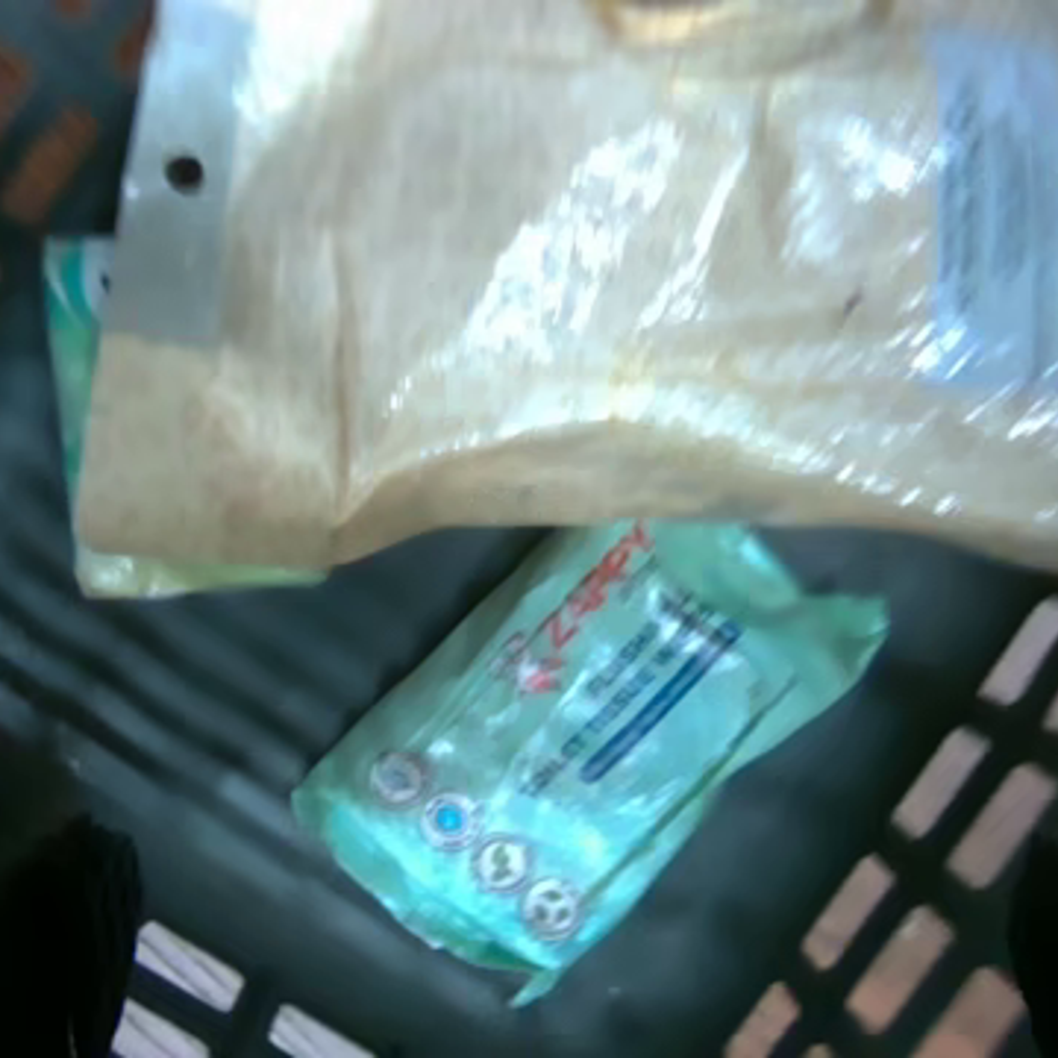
(1) Could you tell me the width of the green wipes pack @ <506, 803>?
Solution: 6.8 cm
(2) Tell me how far into the scene the green wipes pack @ <506, 803> sits, measured from the camera.
Solution: 21.2 cm
(3) Sanity check: how long is the green wipes pack @ <506, 803> really?
Solution: 11.8 cm
